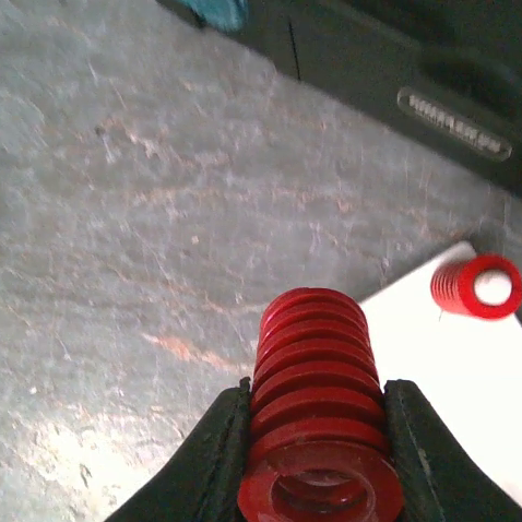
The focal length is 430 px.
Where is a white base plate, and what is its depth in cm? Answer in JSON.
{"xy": [482, 374], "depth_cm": 23.5}
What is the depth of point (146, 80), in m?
0.267
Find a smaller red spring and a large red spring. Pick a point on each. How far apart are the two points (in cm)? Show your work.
Smaller red spring: at (453, 292), depth ~ 19.6 cm
Large red spring: at (312, 398), depth ~ 8.6 cm
Difference in the image plane ~ 6.8 cm
Depth difference = 19.6 - 8.6 = 11.0 cm
Total distance = sqrt(difference in the image plane**2 + depth difference**2) = sqrt(6.8**2 + 11.0**2) = 12.9 cm
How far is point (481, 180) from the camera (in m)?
0.256
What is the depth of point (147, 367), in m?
0.255
